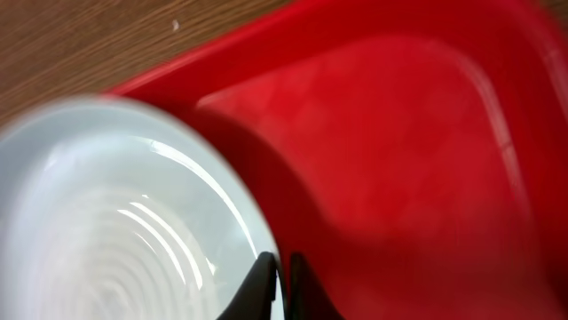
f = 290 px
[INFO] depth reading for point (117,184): 5.4 inches
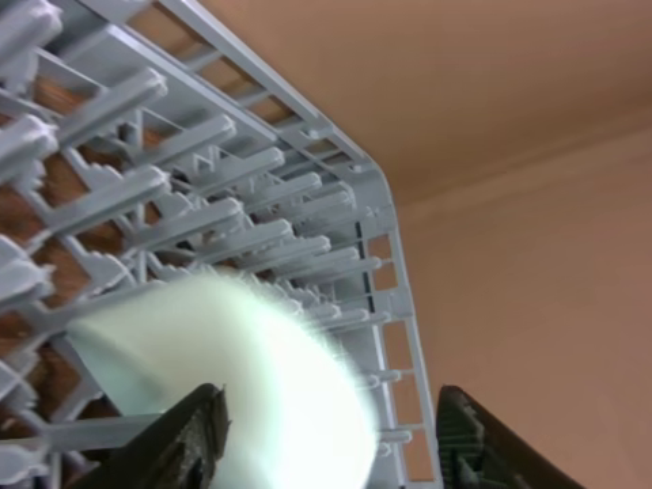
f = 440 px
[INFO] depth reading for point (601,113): 18.0 inches
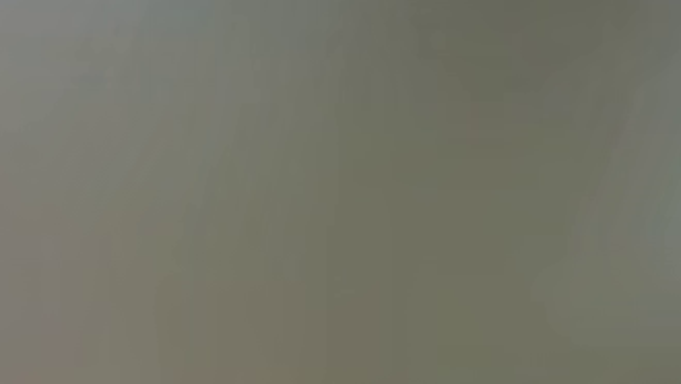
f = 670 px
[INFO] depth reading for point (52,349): 25.7 inches
